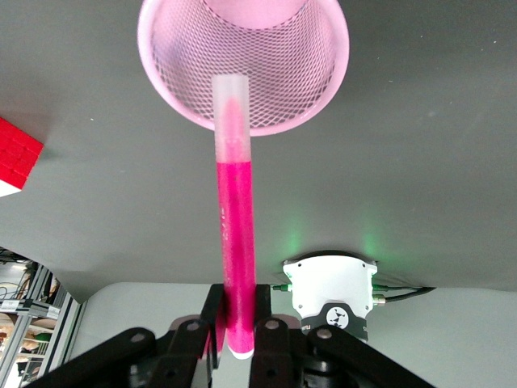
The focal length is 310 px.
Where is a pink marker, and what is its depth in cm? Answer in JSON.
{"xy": [235, 211], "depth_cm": 13.1}
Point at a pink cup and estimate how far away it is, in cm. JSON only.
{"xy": [299, 80], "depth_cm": 17.2}
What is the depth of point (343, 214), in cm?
45.8
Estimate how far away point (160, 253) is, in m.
0.637
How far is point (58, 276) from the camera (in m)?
0.813
